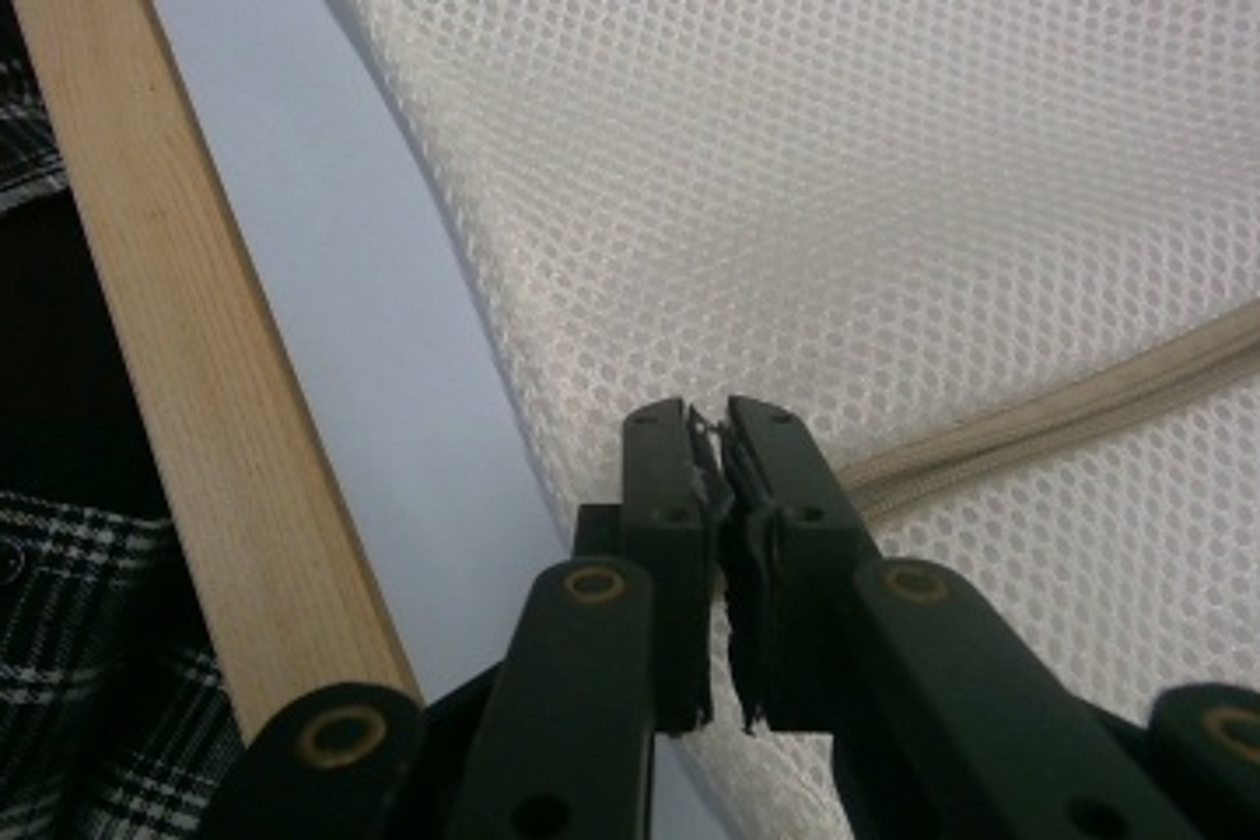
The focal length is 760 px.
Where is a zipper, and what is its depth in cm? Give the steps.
Location: (1132, 372)
Endpoints: (1116, 364), (1141, 422)
Size in pixels = √((1141 − 1116)² + (422 − 364)²) = 63 px
Physical size ≈ 1.1 cm
Distance = focal length × physical size / size in pixels = 760 × 1.1 / 63 = 13.3 cm
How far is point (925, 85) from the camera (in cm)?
15.6
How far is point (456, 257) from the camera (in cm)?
14.6
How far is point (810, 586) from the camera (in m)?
0.07
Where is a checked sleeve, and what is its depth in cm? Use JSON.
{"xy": [12, 526], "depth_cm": 16.3}
